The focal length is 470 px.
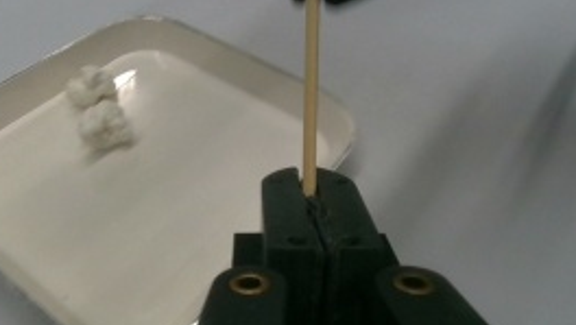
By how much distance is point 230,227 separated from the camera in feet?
0.619

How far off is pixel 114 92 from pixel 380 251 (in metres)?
0.189

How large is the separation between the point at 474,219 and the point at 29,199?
0.615ft

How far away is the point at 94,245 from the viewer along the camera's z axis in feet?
0.580

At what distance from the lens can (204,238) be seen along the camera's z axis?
184mm

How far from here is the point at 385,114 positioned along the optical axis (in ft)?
0.811

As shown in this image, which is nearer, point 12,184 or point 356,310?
point 356,310

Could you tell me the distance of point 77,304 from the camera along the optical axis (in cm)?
16.0

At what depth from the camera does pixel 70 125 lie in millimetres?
218

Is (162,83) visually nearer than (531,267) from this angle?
No

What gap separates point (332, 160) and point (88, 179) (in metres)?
0.107

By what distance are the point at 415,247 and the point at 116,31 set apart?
0.611 ft

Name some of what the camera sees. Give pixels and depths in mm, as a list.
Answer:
- tray (121, 236): 181 mm

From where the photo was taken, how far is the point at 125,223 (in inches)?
7.27

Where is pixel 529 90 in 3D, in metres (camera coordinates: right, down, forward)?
(0.133, -0.040, 0.272)

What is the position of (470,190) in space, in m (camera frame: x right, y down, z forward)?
(0.081, 0.013, 0.217)

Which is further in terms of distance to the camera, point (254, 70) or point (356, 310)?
point (254, 70)

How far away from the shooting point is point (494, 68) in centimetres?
28.4
